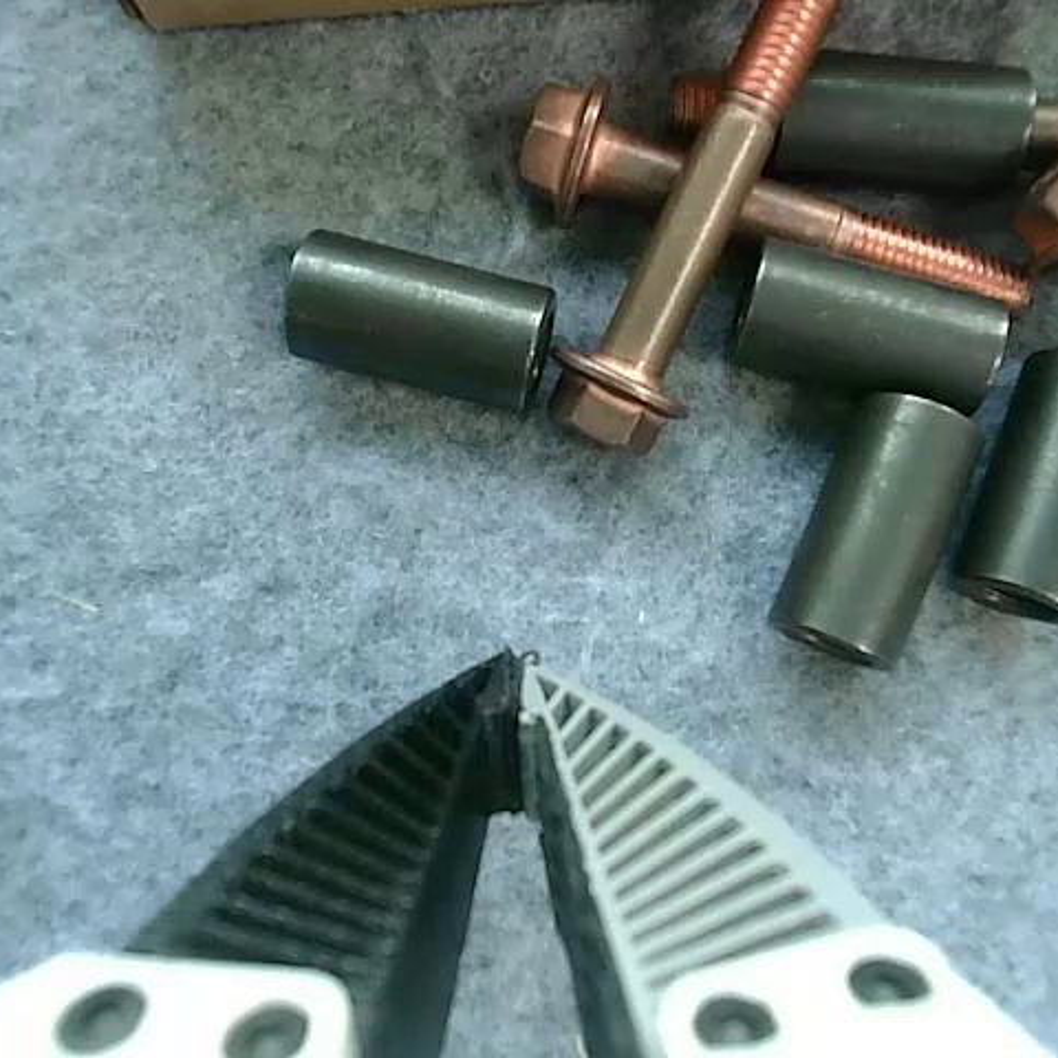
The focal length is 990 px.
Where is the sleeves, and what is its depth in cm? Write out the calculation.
Position in the image: (419, 320)
Opposite edges: (399, 382), (431, 259)
Span in the image = sqrt((431 - 399)**2 + (382 - 259)**2) = 127 px
Physical span ~ 1.7 cm
Depth = focal length * physical span / span in the image = 990 * 1.7 / 127 = 13.3 cm
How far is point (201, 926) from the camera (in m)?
0.084
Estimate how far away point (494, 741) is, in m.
0.118
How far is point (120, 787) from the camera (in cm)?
13.5
